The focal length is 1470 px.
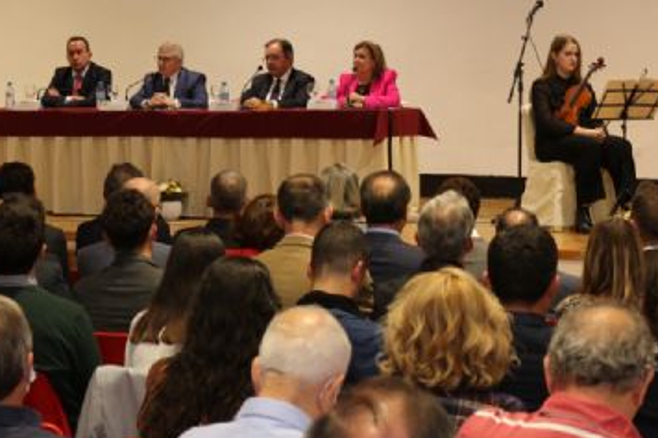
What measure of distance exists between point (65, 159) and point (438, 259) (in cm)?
622

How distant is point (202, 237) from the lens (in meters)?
4.00

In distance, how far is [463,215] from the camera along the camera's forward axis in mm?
4705

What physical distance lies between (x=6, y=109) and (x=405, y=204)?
5.90m

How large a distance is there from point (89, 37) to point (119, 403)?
1057cm

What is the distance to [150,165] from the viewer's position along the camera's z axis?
407 inches

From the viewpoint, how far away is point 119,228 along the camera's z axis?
488 cm

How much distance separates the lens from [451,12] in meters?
12.5

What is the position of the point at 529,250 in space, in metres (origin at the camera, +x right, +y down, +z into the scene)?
(0.52, 0.08, 3.79)

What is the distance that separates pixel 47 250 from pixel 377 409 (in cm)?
384

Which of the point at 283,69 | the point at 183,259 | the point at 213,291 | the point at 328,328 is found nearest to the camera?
the point at 328,328

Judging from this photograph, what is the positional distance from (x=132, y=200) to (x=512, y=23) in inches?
307

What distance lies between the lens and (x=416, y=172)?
10225 mm

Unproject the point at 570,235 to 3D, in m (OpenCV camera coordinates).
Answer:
(1.53, 0.11, 9.38)

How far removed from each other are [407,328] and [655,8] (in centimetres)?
926

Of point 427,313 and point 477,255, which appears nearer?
point 427,313

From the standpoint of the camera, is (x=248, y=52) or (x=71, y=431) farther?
(x=248, y=52)

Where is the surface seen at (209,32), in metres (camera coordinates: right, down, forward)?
(-1.08, -1.69, 13.31)

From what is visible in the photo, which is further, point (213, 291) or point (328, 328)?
point (213, 291)

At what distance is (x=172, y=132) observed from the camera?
10.2 meters

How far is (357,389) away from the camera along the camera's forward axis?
201 cm

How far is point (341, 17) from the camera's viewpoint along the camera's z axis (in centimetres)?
1288

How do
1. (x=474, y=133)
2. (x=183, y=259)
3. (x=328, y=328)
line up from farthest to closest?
(x=474, y=133)
(x=183, y=259)
(x=328, y=328)
